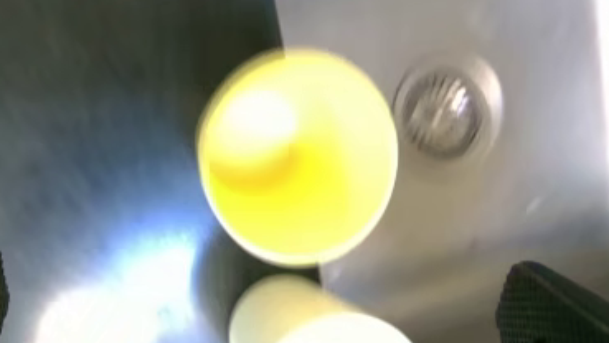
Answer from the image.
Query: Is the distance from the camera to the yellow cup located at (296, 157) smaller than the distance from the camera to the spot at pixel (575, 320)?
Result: No
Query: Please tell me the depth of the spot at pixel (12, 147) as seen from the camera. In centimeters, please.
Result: 22.7 cm
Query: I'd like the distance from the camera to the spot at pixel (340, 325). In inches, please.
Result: 8.0 in
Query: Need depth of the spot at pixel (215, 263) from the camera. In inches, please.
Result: 10.7 in
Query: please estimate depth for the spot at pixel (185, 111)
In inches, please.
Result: 10.1 in
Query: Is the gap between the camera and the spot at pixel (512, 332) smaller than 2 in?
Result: No
